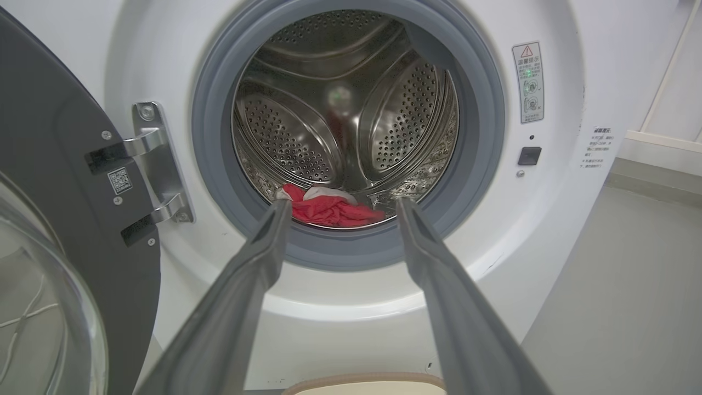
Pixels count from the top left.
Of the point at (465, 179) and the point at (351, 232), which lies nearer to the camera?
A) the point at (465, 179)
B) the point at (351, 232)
A

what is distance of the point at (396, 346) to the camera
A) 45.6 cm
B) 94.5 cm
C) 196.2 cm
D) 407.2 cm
A

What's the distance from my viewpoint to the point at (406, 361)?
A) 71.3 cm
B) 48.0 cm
B

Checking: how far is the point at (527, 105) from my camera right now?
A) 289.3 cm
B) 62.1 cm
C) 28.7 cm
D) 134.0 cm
C

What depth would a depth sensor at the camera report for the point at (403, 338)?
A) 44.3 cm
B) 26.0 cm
A

